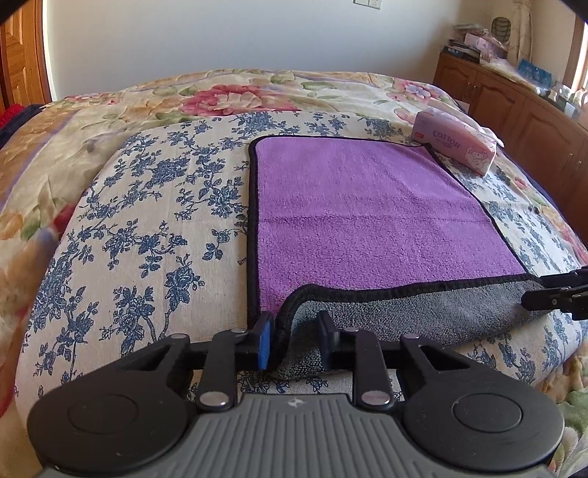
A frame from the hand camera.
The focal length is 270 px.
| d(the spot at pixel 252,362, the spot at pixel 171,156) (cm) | 33 |
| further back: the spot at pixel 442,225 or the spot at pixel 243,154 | spot at pixel 243,154 |
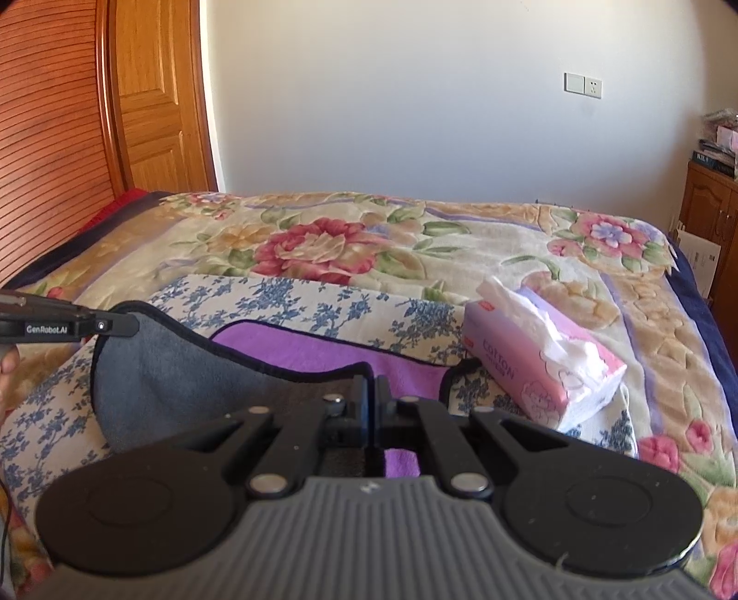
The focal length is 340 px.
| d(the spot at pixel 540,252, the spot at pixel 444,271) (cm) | 21 |
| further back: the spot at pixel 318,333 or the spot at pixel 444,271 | spot at pixel 444,271 |
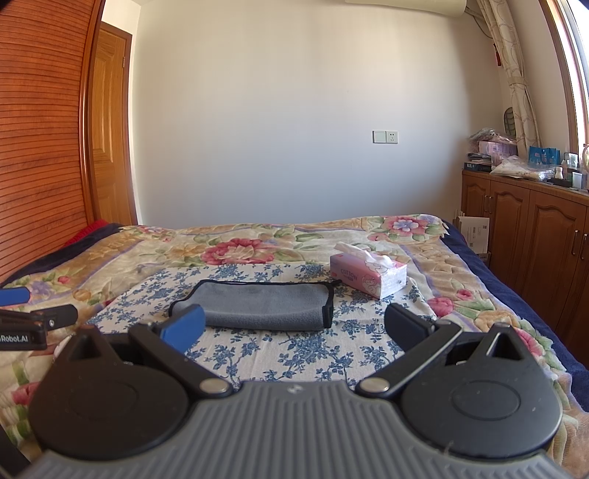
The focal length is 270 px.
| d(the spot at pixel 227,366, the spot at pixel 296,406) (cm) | 36 |
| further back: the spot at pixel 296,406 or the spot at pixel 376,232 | spot at pixel 376,232 |
